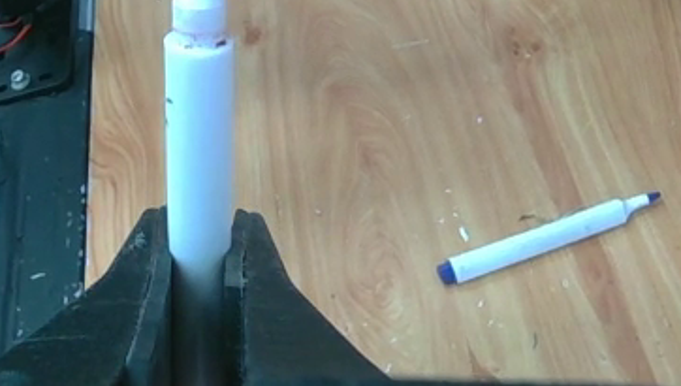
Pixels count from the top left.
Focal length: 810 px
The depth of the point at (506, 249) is 0.409 m.
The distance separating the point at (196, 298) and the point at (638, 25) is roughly 0.416 m.
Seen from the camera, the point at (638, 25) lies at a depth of 0.469 m.
